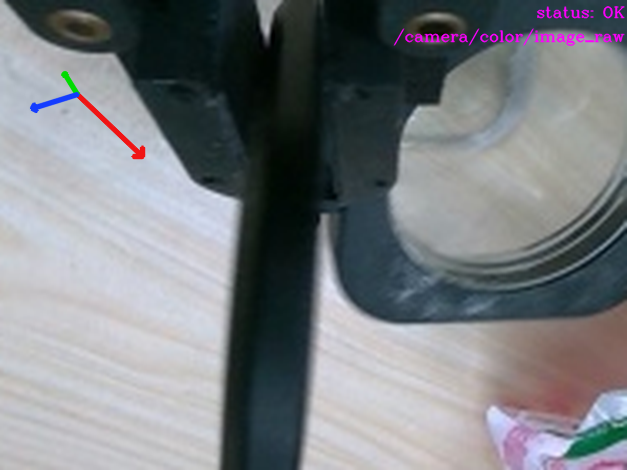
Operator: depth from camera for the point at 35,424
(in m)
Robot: 0.267 meters.
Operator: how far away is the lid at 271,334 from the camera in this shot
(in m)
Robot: 0.063 meters.
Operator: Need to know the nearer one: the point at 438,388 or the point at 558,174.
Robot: The point at 558,174.
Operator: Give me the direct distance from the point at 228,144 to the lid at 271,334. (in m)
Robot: 0.032 meters.
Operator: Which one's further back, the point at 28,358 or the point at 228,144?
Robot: The point at 28,358.
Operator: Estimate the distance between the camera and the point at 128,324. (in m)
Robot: 0.248 meters.
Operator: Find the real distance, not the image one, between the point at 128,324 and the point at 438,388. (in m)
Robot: 0.120 meters.
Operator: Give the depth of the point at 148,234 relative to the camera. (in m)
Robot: 0.230 meters.
